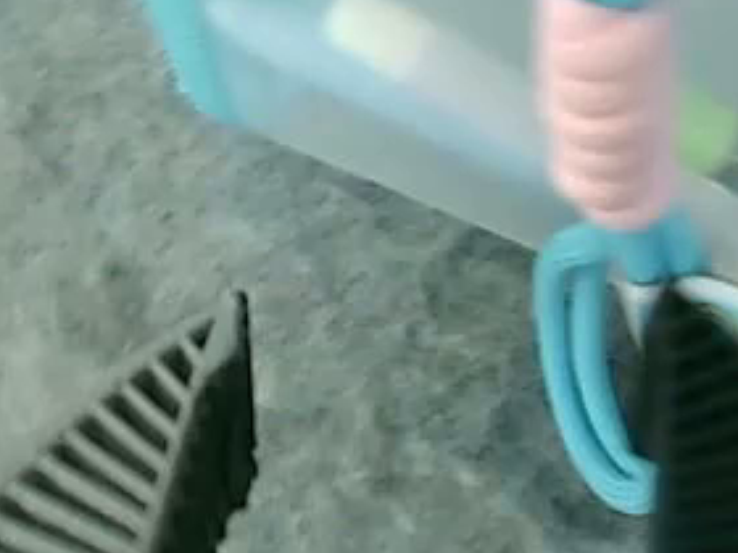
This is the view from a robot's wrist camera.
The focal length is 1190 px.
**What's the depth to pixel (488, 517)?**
about 8.1 inches

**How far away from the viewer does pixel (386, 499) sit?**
about 8.2 inches

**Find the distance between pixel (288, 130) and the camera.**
about 8.6 inches

